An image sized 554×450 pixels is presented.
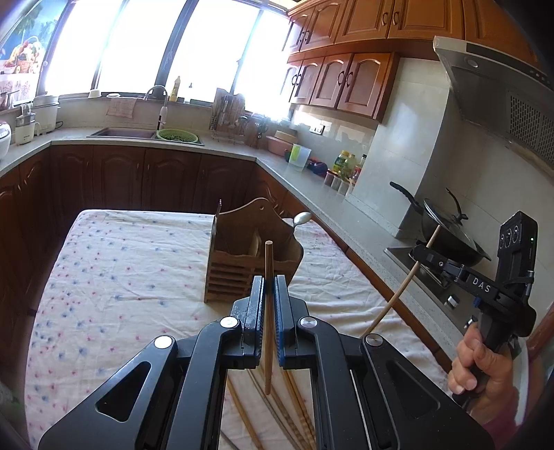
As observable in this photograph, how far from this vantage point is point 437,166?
669 mm

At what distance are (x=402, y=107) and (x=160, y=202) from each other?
58.75 inches

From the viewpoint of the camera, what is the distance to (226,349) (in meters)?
0.06

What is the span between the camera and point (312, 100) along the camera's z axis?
1.27 m

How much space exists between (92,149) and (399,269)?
1.59 m

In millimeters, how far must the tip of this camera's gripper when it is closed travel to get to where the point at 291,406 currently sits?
240

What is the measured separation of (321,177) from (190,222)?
1114 millimetres

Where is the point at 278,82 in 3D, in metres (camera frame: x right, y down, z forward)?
(0.112, -1.362, 1.676)

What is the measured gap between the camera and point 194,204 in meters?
1.38

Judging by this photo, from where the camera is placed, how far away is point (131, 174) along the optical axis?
1.09 meters

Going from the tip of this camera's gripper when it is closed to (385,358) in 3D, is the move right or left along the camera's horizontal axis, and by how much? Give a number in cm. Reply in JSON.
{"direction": "right", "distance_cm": 3.7}

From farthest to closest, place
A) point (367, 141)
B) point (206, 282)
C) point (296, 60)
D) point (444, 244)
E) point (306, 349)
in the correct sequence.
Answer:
point (296, 60), point (367, 141), point (444, 244), point (206, 282), point (306, 349)

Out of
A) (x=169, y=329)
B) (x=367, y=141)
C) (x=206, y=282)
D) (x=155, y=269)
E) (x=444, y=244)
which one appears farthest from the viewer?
(x=367, y=141)

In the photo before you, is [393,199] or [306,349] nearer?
[306,349]

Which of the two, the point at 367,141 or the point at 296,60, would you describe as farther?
the point at 296,60

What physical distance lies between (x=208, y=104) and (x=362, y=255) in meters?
1.72

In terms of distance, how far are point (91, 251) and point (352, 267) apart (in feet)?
2.26

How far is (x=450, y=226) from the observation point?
0.50 m

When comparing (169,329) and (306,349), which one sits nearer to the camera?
(306,349)

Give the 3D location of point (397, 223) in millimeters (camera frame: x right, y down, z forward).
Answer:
(572, -18, 808)

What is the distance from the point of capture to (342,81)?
99.4 centimetres

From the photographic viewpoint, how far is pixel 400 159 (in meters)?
0.79

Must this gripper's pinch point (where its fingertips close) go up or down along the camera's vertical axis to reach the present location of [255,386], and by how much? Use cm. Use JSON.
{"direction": "down", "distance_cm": 19.2}

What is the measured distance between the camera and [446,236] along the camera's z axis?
49.6 cm

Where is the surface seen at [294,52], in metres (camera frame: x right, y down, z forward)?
(0.226, -1.399, 1.273)

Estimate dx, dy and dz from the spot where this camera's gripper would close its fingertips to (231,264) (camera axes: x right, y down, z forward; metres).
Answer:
(-0.053, 0.022, 0.190)

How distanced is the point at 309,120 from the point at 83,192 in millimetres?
1913
